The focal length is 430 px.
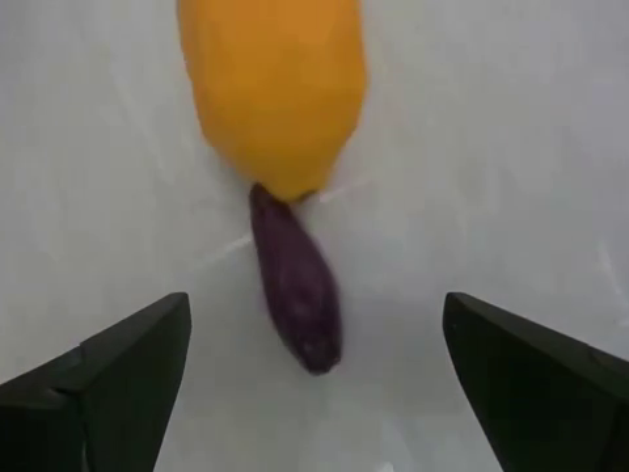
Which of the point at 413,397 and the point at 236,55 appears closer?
the point at 236,55

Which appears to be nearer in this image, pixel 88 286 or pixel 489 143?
pixel 88 286

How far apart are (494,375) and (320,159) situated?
0.06 m

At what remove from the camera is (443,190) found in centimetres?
14.7

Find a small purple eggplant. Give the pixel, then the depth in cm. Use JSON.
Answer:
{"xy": [298, 281], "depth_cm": 12.1}

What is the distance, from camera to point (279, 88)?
0.10 meters

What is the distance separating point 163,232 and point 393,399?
9.1cm

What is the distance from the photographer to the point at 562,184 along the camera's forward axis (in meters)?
0.15

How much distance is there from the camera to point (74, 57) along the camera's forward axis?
13.8 cm

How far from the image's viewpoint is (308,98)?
100 millimetres

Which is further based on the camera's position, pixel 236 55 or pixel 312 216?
pixel 312 216

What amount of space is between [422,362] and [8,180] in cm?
14.7

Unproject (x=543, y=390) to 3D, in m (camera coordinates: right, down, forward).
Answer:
(0.039, 0.026, 0.075)

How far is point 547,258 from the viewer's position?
14.8 centimetres

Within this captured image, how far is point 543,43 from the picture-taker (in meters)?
0.16

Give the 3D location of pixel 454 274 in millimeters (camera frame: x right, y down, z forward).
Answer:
(45, 13, 144)

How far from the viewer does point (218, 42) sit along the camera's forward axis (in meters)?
0.10

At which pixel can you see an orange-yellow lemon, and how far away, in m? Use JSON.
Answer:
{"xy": [275, 92], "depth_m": 0.099}

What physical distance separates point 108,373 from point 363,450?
0.315 ft
